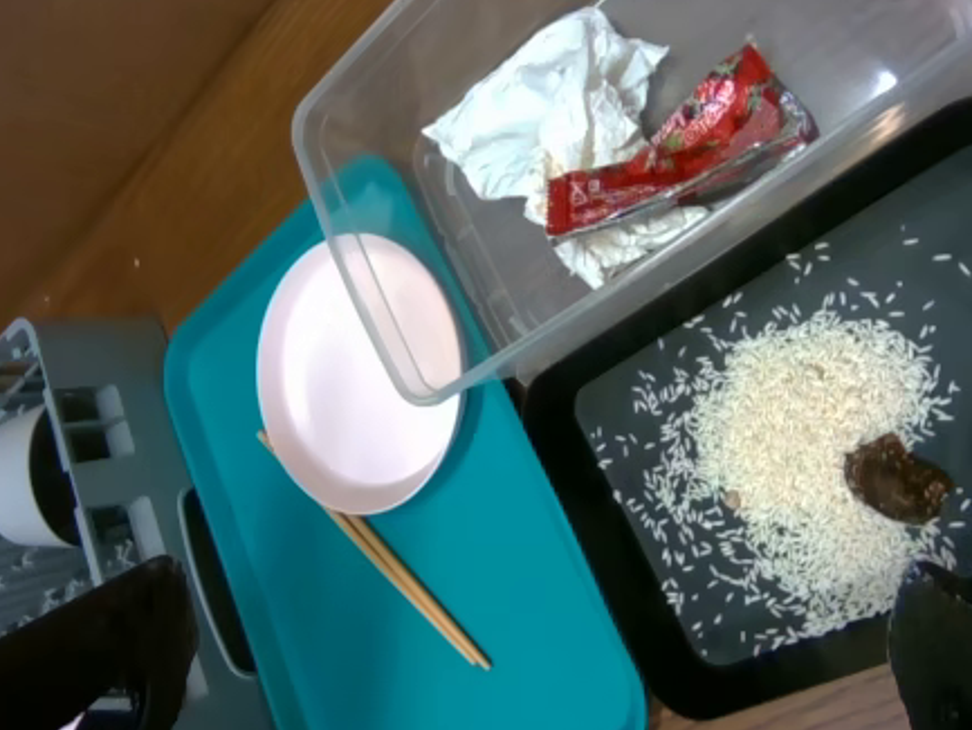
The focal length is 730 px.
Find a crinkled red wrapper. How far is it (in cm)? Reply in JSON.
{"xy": [741, 117], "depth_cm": 35.1}
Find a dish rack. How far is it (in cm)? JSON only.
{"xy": [79, 367], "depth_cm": 56.3}
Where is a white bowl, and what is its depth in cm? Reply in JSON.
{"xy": [358, 443], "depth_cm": 50.6}
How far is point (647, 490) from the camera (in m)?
0.396
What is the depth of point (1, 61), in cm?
50.7
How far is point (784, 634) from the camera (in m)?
0.358
